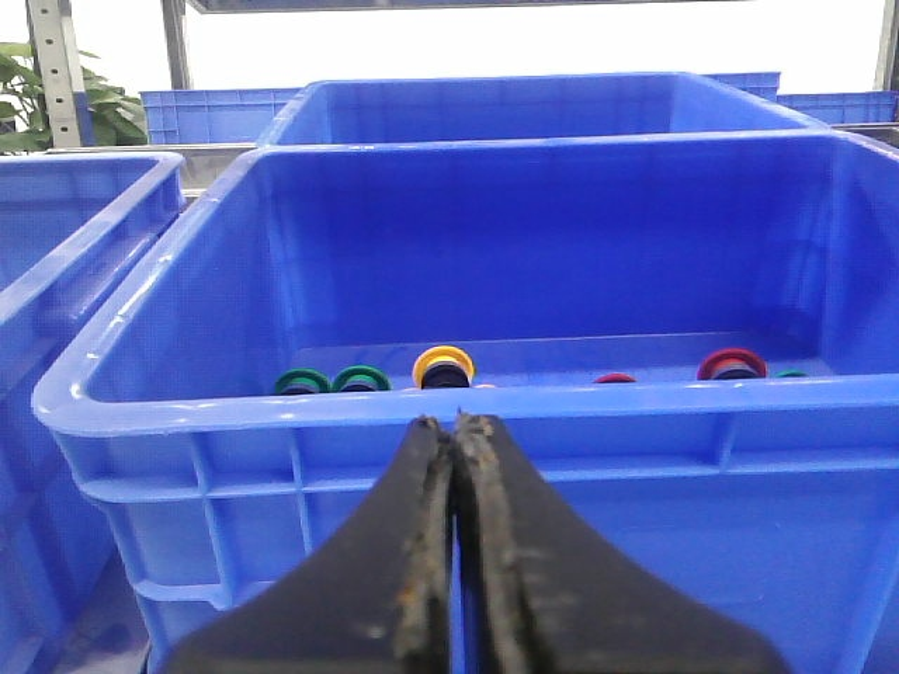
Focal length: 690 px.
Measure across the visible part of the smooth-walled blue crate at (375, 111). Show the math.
True size ≈ 42.9 cm
Edge pixels: (279, 114), (768, 101)
Size in pixels = √((768 - 279)² + (114 - 101)²) = 489 px
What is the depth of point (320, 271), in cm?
51.2
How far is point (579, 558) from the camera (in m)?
0.07
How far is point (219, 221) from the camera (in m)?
0.37
